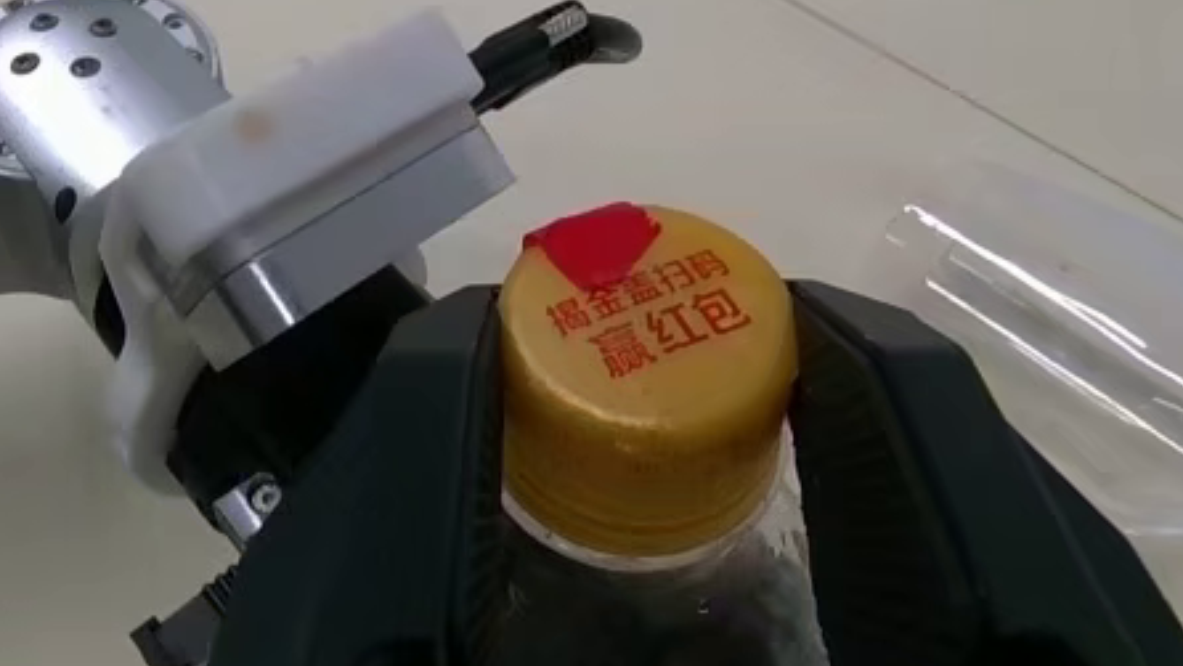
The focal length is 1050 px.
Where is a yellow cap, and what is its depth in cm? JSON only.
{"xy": [648, 378], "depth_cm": 8.7}
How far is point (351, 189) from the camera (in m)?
0.133
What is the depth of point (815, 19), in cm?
42.2
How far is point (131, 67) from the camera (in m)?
0.207
